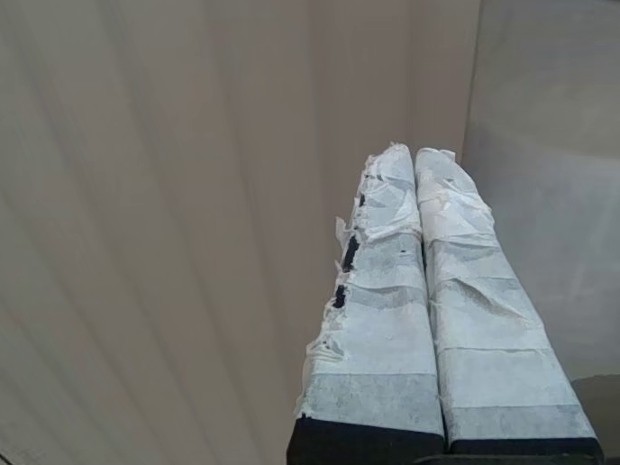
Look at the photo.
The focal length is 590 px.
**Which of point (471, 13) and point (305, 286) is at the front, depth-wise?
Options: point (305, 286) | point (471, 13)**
point (471, 13)

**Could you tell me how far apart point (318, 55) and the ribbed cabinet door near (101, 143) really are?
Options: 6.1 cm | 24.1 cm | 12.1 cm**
12.1 cm

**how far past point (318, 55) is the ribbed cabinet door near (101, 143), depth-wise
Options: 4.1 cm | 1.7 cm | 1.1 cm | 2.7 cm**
4.1 cm

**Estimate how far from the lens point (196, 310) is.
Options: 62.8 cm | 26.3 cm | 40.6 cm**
40.6 cm

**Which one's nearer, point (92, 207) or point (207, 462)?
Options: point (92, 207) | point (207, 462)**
point (92, 207)

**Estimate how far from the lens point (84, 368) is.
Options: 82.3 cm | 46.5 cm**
46.5 cm

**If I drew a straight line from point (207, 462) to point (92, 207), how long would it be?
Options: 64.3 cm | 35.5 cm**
35.5 cm

